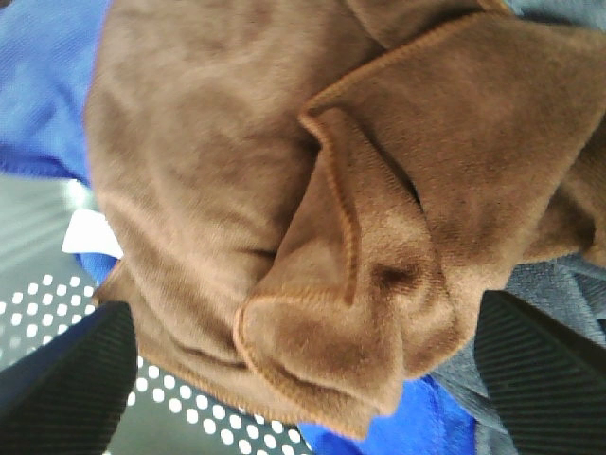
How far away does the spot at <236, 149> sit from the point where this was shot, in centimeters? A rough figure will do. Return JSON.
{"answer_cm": 20}

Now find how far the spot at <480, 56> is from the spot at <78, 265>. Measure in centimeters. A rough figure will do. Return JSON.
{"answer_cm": 25}

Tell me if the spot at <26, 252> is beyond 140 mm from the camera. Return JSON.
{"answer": true}

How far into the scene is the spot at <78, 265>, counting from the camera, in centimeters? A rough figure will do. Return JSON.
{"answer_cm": 29}

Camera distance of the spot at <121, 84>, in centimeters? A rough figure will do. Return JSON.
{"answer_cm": 21}

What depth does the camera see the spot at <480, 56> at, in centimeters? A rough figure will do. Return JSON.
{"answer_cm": 15}

